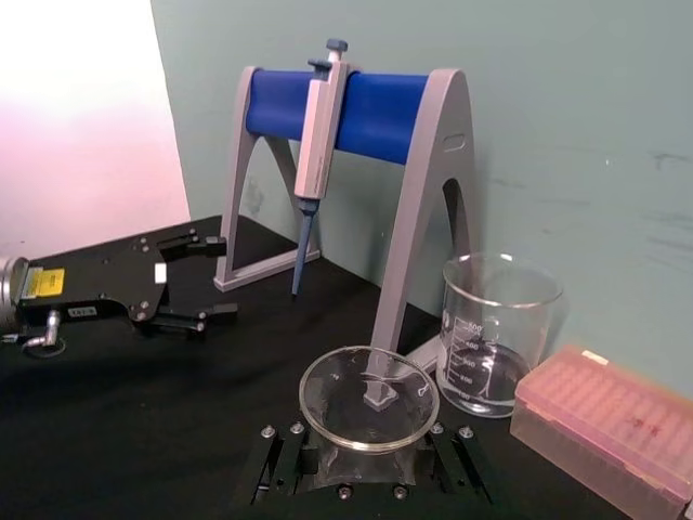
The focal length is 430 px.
Give the depth of point (489,269) relative to the camera. Tell me briefly.
39 cm from the camera.
Give the depth of point (373,300) relative to the camera. Tell me briefly.
55 cm from the camera.
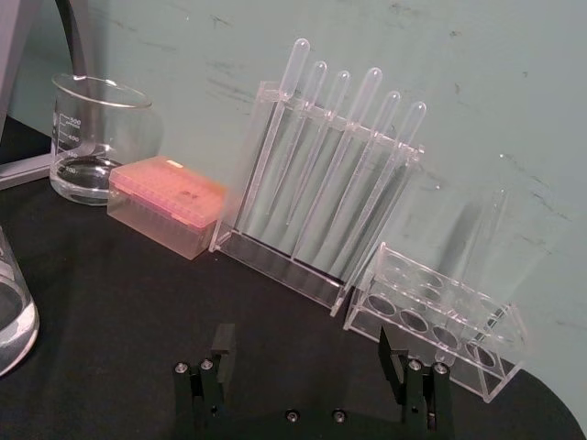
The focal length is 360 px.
Give the depth of point (43,162) relative to the camera. Tell me briefly.
41 cm from the camera.
Give the depth of point (416,368) relative to the camera. Tell me briefly.
14 cm from the camera.
